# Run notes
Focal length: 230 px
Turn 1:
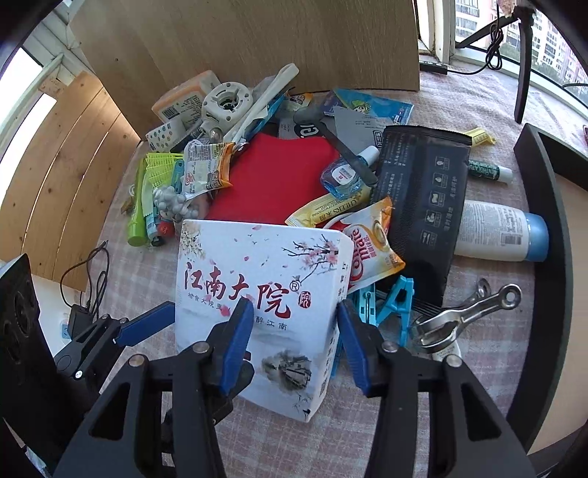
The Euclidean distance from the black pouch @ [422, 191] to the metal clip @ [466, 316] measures 4 inches.
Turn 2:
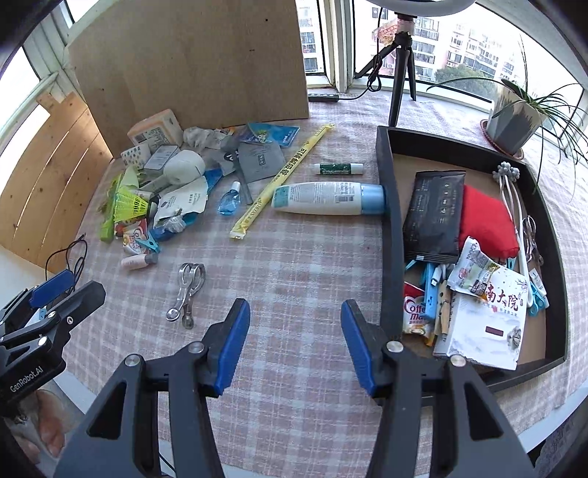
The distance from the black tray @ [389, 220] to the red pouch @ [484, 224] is 5 inches.
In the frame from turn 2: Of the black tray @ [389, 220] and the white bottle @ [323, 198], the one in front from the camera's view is the black tray.
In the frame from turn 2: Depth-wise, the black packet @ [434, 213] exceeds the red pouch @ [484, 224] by 2 inches.
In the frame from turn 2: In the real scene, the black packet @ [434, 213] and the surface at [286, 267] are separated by 8 inches, point to point.
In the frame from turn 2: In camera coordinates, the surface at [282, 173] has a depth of 12 inches.
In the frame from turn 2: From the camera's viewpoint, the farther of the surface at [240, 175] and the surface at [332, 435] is the surface at [240, 175].
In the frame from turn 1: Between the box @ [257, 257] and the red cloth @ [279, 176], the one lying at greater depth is the red cloth.
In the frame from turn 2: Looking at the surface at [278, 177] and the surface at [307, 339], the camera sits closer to the surface at [307, 339].
